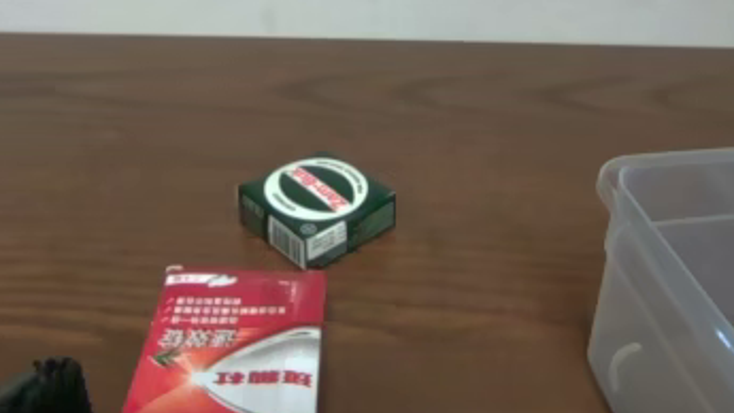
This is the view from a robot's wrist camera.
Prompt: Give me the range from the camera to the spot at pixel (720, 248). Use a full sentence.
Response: The camera depth at the spot at pixel (720, 248) is 31.1 cm.

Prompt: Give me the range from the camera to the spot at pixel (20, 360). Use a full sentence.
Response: The camera depth at the spot at pixel (20, 360) is 31.7 cm.

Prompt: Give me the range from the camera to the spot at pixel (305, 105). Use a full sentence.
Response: The camera depth at the spot at pixel (305, 105) is 50.8 cm.

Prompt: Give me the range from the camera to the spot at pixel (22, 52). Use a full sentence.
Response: The camera depth at the spot at pixel (22, 52) is 57.0 cm.

